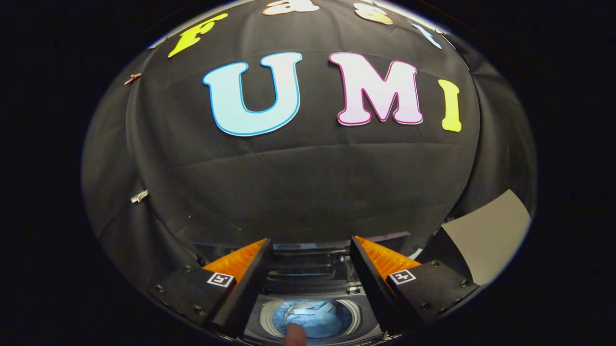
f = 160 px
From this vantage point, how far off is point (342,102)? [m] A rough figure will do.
about 0.43 m

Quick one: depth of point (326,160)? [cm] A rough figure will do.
about 51 cm

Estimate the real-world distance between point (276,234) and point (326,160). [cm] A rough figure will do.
about 41 cm

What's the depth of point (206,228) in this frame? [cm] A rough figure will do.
about 60 cm

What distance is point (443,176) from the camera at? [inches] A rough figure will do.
about 23 in

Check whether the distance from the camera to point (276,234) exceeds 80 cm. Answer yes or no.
no

